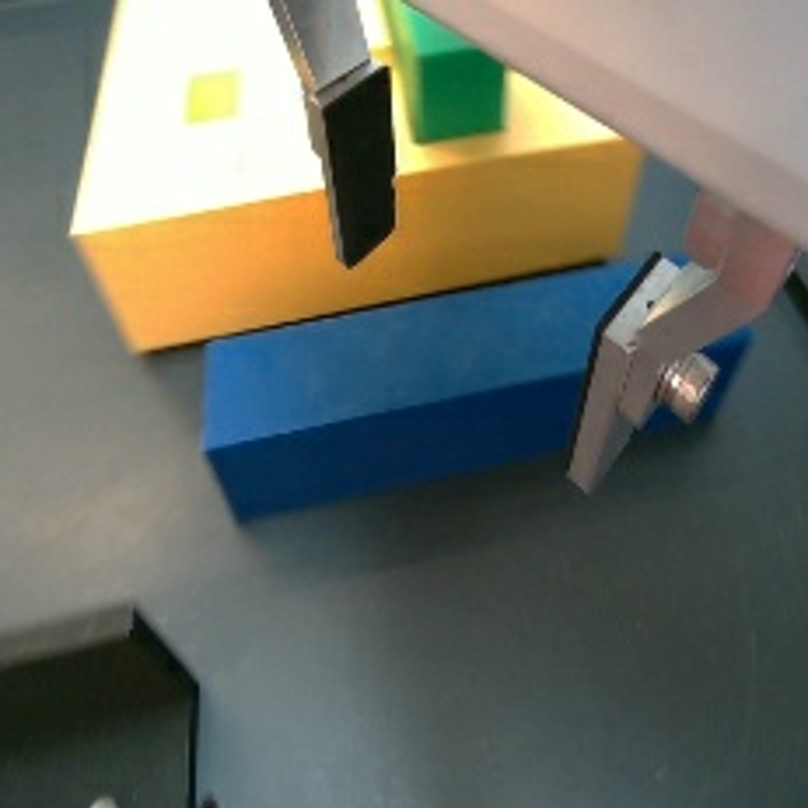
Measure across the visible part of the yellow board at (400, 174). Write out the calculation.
Actual size ≈ 23.0 cm
Edges: (82, 174), (634, 174)
Apparent size = 634 − 82 = 552 px
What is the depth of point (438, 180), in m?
0.22
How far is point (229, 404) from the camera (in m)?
0.19
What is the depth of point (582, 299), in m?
0.21
